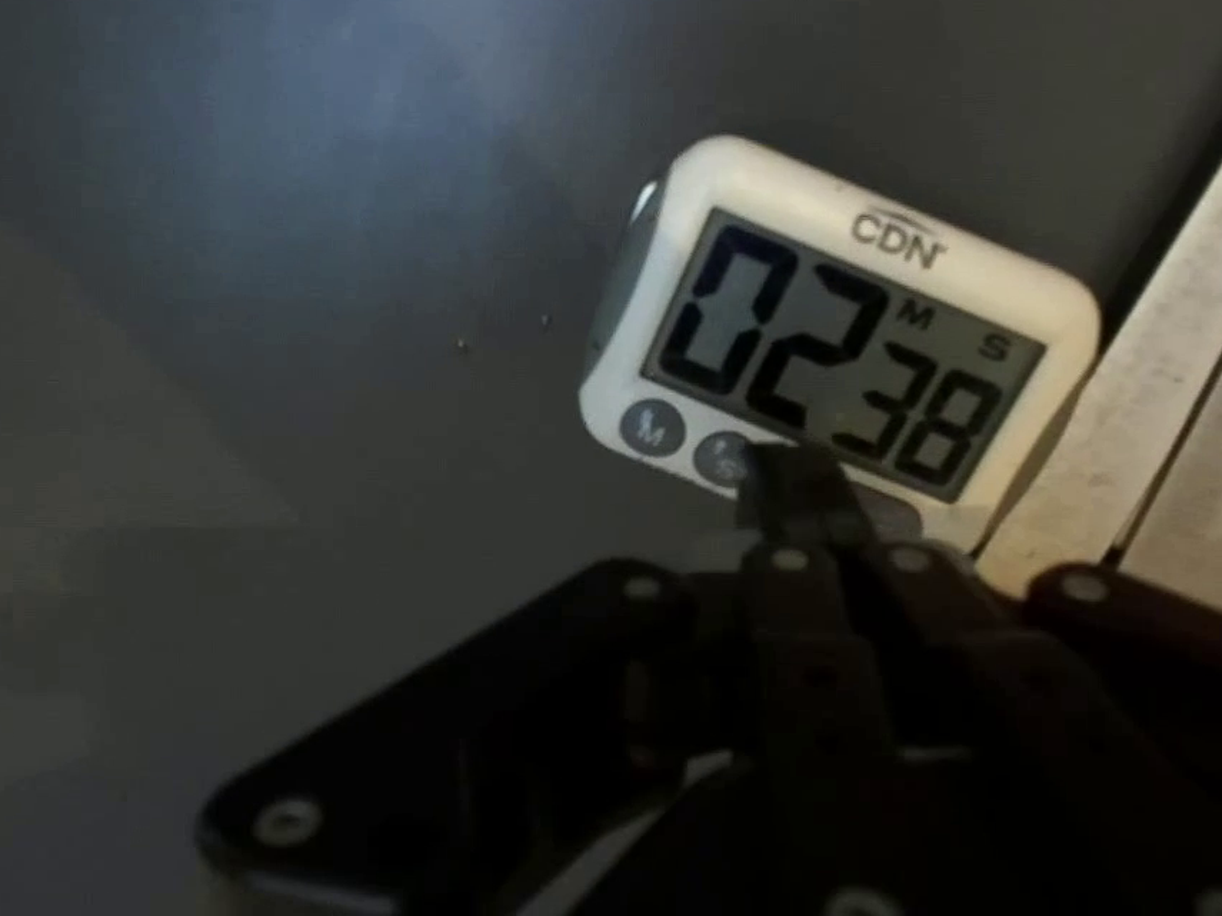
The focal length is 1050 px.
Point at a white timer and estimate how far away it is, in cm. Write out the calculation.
Pixel: (816, 320)
Opposite edges: (616, 269), (1044, 444)
Size in the image = √((1044 − 616)² + (444 − 269)²) = 462 px
Real size ≈ 8.2 cm
Distance from the camera = focal length × real size / size in the image = 1050 × 8.2 / 462 = 18.6 cm
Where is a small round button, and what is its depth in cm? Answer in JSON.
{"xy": [651, 420], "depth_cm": 19.2}
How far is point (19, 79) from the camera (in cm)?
21.8
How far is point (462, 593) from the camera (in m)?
0.24
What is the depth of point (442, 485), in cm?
23.4
